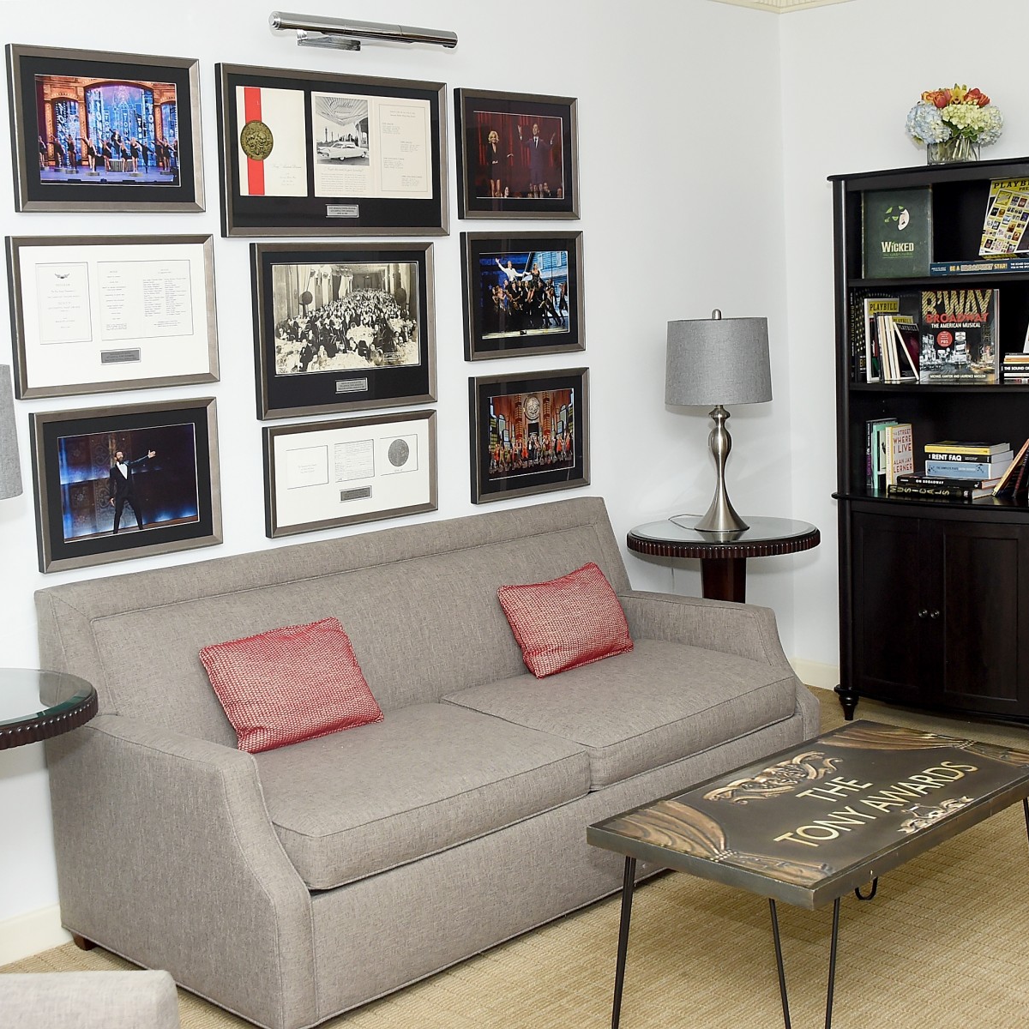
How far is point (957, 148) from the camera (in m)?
4.691
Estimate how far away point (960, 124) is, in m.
4.664
